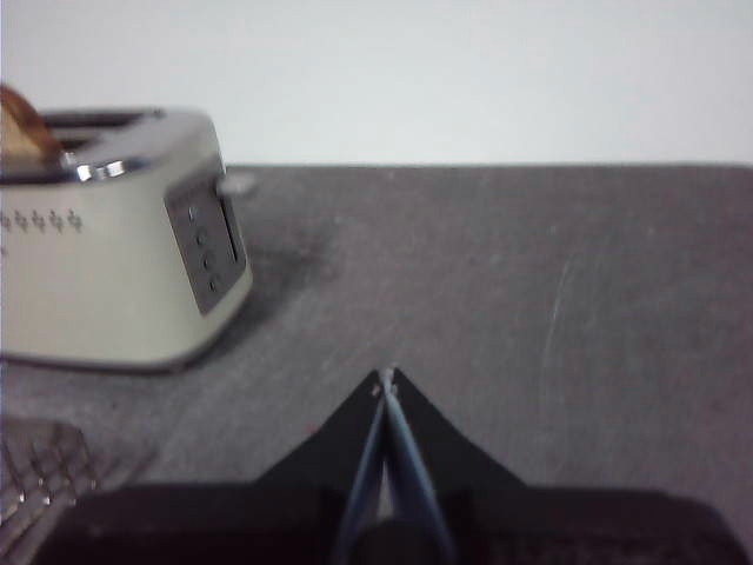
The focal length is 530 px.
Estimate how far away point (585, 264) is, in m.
0.52
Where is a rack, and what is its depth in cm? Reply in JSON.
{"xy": [37, 478], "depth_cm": 34.8}
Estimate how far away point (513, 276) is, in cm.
51.7
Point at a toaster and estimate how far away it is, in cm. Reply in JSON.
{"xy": [112, 236], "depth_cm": 35.0}
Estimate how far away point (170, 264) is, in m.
0.38
